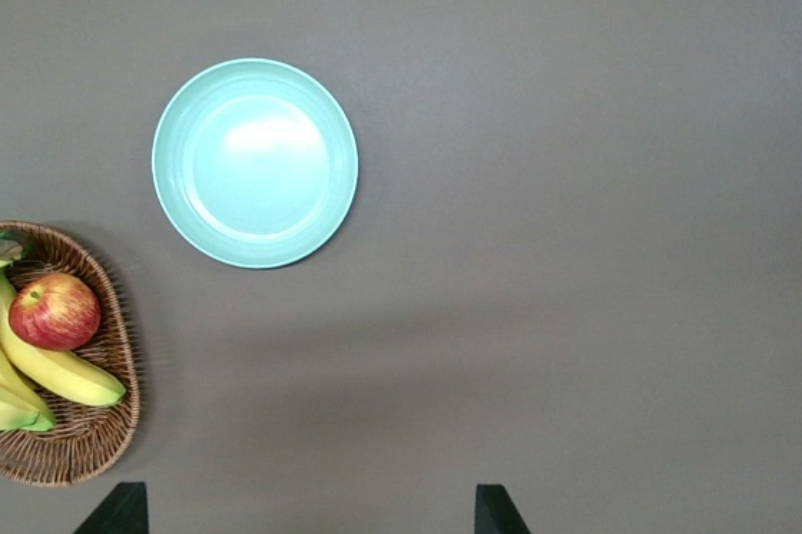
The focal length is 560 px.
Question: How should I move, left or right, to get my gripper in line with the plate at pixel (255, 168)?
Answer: Should be left.

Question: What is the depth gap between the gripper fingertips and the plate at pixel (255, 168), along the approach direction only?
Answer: Around 399 millimetres forward.

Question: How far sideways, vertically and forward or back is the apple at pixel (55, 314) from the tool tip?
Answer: Approximately 262 millimetres left, 5 millimetres up and 348 millimetres forward.

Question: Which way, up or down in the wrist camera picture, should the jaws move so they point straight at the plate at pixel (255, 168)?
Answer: Camera frame says up.

